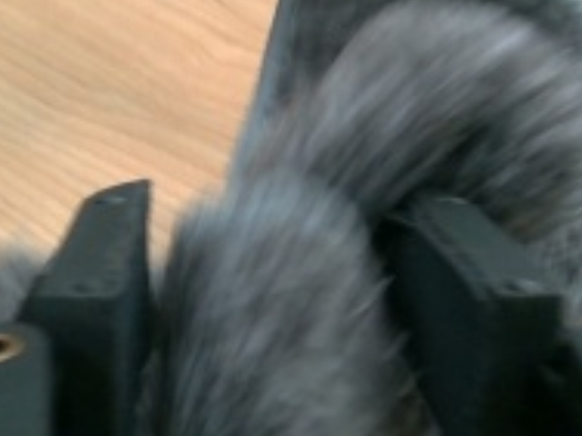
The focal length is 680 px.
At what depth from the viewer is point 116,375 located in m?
0.073

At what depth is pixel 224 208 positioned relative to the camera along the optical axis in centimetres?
9.6

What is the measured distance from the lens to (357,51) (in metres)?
0.109

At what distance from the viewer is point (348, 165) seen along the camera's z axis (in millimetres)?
99

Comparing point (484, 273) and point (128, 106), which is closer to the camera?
point (484, 273)

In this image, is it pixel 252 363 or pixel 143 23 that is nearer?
pixel 252 363

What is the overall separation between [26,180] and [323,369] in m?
0.172

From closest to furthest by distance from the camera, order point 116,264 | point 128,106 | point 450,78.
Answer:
point 116,264
point 450,78
point 128,106

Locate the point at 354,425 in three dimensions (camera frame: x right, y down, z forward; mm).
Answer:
(8, 27, 89)

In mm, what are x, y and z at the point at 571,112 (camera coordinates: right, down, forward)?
(40, -15, 102)

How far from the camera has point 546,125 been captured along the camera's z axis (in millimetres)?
101

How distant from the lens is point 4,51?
28.9cm

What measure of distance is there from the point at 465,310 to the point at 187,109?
0.659 ft

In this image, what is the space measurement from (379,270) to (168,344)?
0.031 metres

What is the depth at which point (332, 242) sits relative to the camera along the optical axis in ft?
0.307

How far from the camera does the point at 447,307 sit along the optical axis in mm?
83

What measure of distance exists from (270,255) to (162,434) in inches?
1.08

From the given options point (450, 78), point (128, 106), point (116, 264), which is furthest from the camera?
point (128, 106)

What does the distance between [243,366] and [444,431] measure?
0.084 feet

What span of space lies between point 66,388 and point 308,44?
0.086 m

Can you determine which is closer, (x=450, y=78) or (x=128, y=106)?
(x=450, y=78)

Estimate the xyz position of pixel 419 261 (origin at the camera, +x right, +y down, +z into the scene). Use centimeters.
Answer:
(1.6, 0.6, 9.0)

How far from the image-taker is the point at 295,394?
0.087 m
